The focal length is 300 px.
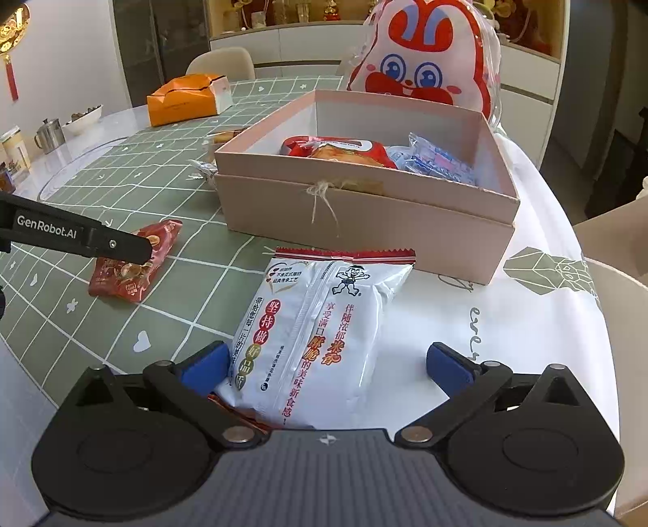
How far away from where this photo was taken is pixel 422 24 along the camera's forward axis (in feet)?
0.851

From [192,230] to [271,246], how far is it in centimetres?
6.8

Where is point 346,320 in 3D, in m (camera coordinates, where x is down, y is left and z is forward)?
(0.017, -0.007, 0.109)

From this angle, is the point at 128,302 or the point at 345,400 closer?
the point at 345,400

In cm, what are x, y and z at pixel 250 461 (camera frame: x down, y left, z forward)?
(3.5, 1.4, 4.7)

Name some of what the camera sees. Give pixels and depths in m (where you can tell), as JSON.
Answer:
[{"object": "metal cup", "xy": [49, 136]}, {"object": "pink box", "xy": [365, 219], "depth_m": 0.173}, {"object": "white packet", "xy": [320, 324], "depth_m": 0.111}]

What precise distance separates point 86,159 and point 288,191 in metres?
0.504

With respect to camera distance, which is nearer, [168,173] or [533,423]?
[533,423]

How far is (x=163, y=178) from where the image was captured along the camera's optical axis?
0.933ft

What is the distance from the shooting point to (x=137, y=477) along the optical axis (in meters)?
0.037

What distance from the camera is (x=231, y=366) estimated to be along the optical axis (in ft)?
0.373

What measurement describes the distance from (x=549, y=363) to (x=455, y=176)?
7.10 inches

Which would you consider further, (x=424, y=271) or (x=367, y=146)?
(x=367, y=146)

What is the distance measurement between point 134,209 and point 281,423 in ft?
0.810

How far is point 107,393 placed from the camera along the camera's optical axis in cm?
6.1

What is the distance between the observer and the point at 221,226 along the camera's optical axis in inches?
8.32

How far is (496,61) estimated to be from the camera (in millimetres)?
254

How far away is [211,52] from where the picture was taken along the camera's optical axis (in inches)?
42.81
